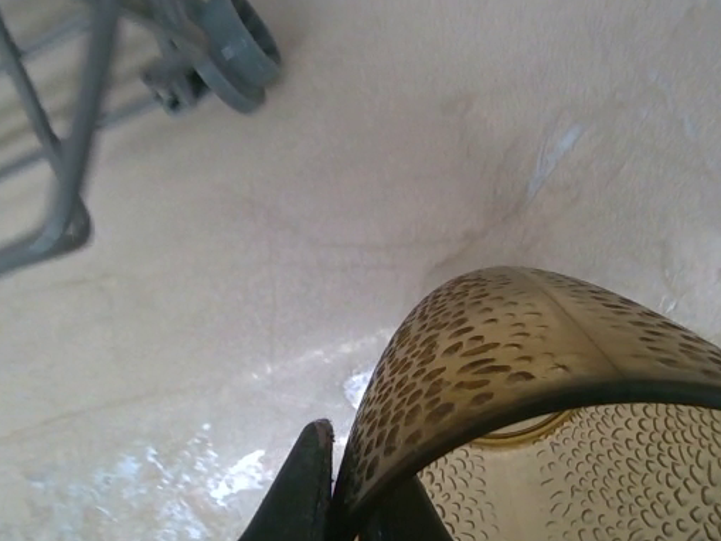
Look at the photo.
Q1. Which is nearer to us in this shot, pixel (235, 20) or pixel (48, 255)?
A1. That's pixel (48, 255).

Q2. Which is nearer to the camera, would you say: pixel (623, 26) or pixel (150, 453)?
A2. Going with pixel (623, 26).

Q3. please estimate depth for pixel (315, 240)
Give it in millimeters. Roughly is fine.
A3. It's roughly 176mm from the lens.

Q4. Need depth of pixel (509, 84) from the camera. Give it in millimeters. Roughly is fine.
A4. Roughly 158mm from the viewpoint.

